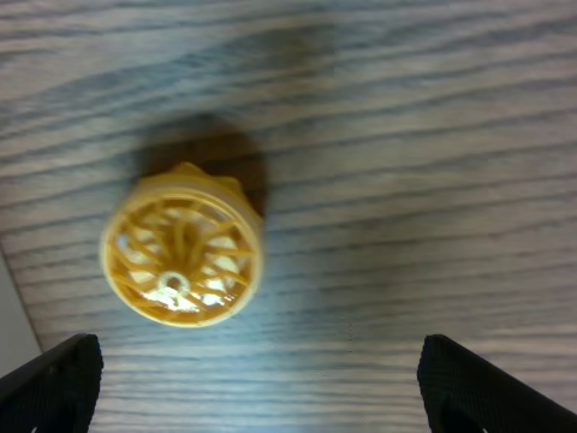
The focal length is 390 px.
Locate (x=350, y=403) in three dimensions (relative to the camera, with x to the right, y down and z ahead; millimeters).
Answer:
(28, 87, 184)

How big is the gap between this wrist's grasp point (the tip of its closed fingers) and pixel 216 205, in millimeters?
44

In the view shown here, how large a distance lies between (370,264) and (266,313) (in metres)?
0.05

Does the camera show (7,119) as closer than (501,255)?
Yes

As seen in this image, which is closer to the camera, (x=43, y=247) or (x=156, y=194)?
(x=156, y=194)

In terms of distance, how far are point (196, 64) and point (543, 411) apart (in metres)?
0.12

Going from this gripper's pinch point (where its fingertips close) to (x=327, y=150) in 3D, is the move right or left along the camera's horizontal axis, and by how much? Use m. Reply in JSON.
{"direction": "right", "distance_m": 0.022}

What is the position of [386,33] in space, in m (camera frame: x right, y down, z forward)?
(0.029, -0.055, 0.119)

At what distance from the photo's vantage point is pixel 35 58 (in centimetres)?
11.4

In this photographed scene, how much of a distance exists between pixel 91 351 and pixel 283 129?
0.09m

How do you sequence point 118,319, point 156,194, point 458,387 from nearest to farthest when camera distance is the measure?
point 458,387 → point 156,194 → point 118,319

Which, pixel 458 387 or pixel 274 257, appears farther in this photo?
pixel 274 257

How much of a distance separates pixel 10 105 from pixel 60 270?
0.06 m

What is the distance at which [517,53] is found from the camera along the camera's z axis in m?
0.12

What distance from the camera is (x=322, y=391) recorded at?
18.0 cm

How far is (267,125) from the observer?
0.13 metres

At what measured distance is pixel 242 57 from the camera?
0.12m

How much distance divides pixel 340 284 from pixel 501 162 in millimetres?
71

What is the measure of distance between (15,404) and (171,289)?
5.1 cm

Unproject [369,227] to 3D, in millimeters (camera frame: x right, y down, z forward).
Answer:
(29, 4, 146)

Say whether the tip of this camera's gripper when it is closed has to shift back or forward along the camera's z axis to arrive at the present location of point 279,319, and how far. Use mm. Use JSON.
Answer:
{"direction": "forward", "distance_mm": 66}

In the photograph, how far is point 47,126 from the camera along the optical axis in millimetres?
122

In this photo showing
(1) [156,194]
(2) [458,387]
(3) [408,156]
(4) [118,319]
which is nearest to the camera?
(2) [458,387]

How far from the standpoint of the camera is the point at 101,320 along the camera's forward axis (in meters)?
0.16

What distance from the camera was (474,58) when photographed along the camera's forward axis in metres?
0.12

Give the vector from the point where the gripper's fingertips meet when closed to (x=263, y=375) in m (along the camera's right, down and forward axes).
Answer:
(-0.003, 0.037, 0.079)

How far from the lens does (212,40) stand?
0.12 m
